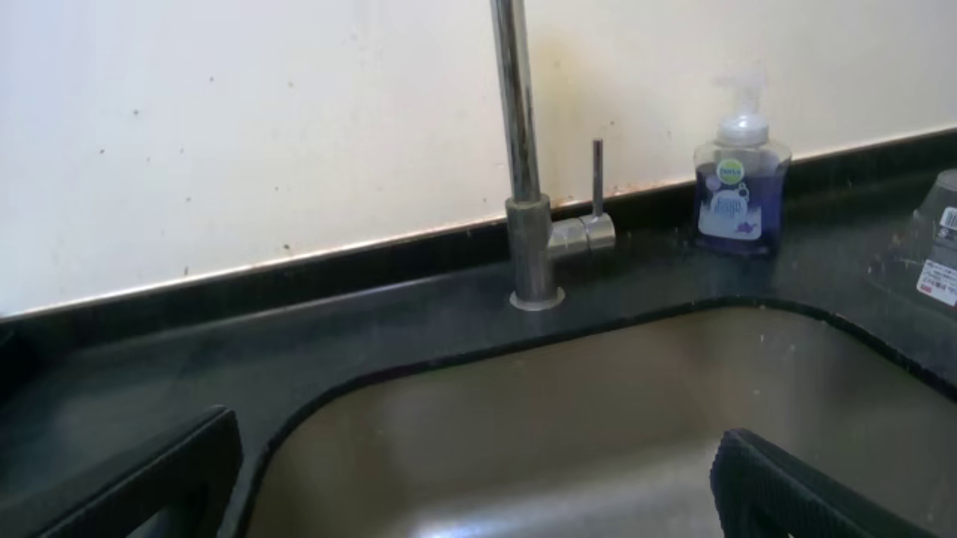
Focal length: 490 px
If objects are stored in an array ordered by image column, with index 0 at the left, which gets the last index: the faucet @ <515, 150> or the blue soap bottle @ <742, 189>?
Answer: the blue soap bottle
With pixel x growing to the right, is the x of the faucet @ <515, 150> minus the x of the blue soap bottle @ <742, 189> negative or positive?
Answer: negative
